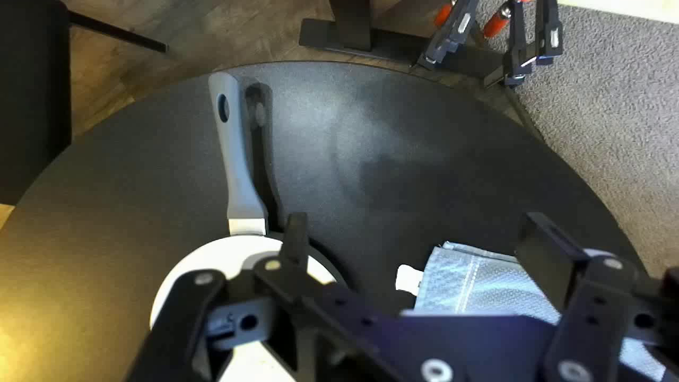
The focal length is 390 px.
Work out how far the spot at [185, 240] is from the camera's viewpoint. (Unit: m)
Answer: I'd say 0.556 metres.
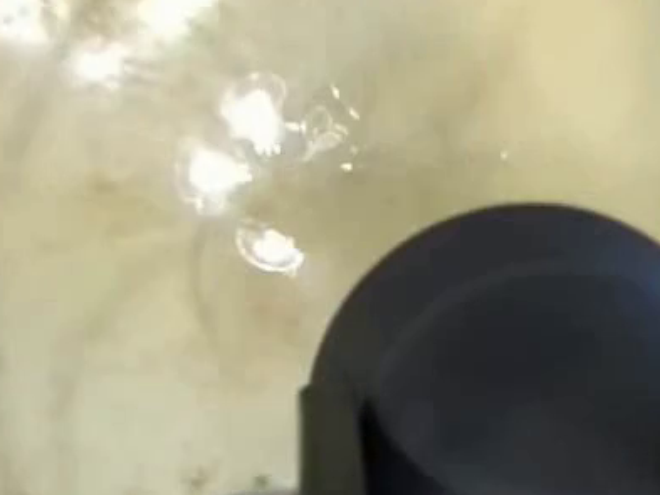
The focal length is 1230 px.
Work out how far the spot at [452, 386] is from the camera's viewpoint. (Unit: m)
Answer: I'd say 0.159 metres.
